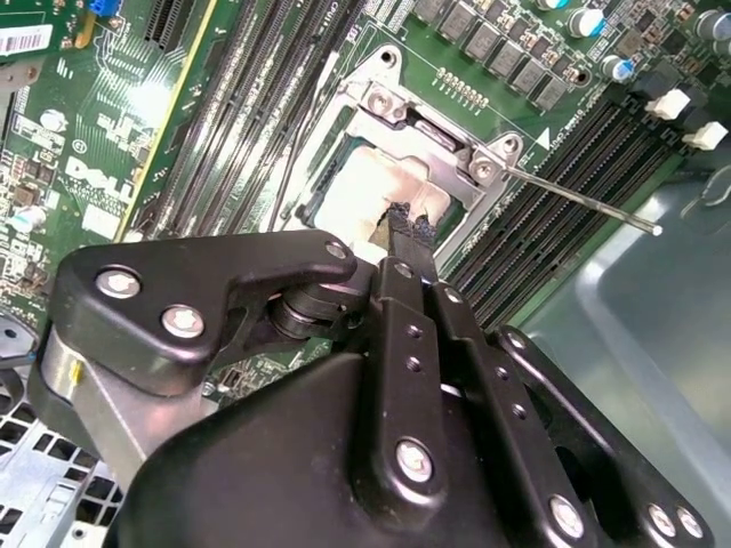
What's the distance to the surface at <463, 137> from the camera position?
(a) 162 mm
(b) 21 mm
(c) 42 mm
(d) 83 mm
a
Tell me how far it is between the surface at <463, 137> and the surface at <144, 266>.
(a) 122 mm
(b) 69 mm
a
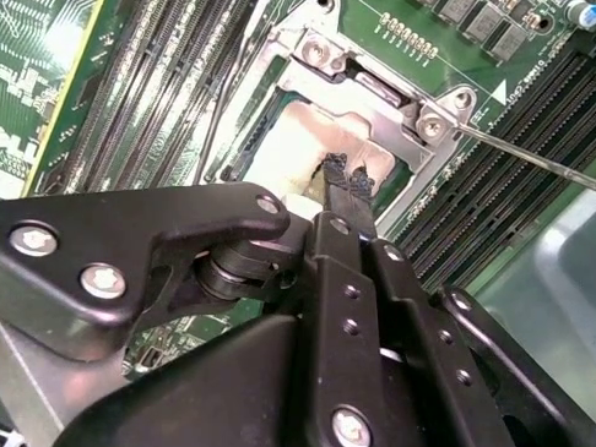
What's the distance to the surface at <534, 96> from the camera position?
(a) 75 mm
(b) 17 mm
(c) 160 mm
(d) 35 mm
c
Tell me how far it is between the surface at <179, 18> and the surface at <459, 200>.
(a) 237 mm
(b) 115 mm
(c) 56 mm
b
